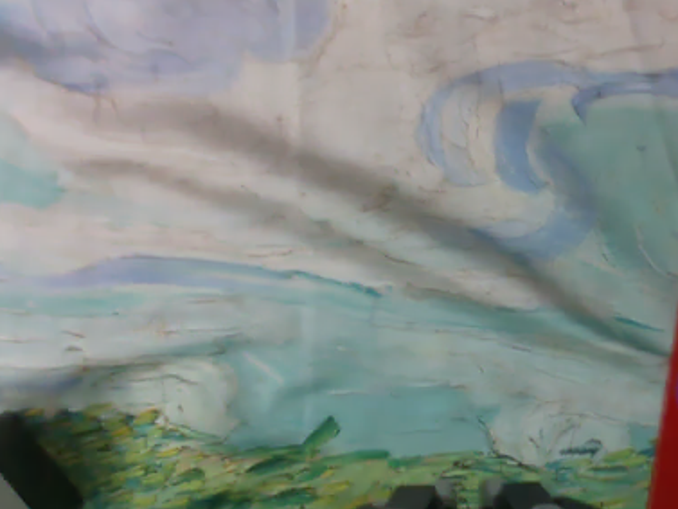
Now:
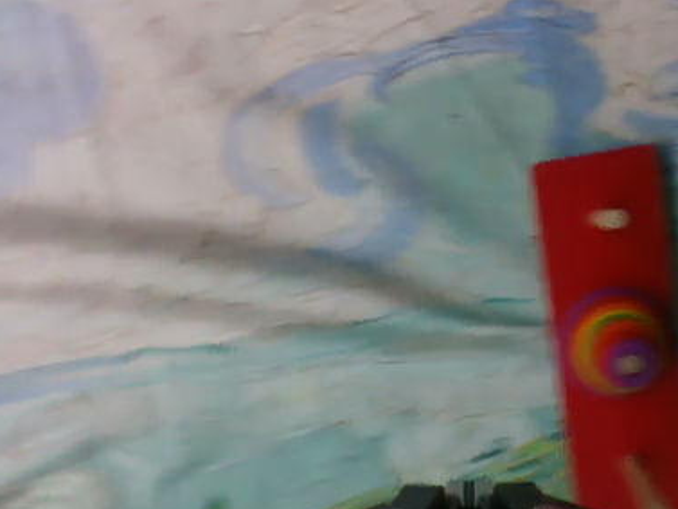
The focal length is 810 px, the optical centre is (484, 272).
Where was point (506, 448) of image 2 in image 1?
[597, 450]
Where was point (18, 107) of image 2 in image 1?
[246, 22]
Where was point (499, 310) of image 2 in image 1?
[627, 330]
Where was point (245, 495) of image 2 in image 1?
[357, 424]
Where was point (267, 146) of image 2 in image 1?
[464, 126]
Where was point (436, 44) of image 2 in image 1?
[645, 78]
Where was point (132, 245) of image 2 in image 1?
[316, 179]
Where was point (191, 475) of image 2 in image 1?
[310, 394]
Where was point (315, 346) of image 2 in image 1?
[454, 314]
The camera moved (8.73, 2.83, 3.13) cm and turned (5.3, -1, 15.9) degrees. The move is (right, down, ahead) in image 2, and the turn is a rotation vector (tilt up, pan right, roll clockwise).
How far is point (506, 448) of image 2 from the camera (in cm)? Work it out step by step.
Same point in image 1: (597, 450)
Lens distortion: small
Without the rotation = (597, 450) rotated by (-5.3, 1, -15.9) degrees = (670, 489)
Disparity in x = 670 - 506 = 164 px
Pixels from centre = 670 - 484 = 186 px
Depth = (focal length * move right - pixels from centre * move ahead) / disparity = (810 * 8.73 - 186 * 3.13) / 164 = (7071.3 - 582.18) / 164 = 6489.12 / 164 = 39.6 cm
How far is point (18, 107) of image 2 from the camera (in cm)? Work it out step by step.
Same point in image 1: (246, 22)
Lens distortion: small
Without the rotation = (246, 22) rotated by (-5.3, 1, -15.9) degrees = (218, 172)
Disparity in x = 218 - 18 = 200 px
Pixels from centre = 218 - 484 = -266 px
Depth = (focal length * move right - pixels from centre * move ahead) / disparity = (810 * 8.73 - (-266) * 3.13) / 200 = (7071.3 - (-832.58)) / 200 = 7903.88 / 200 = 39.5 cm
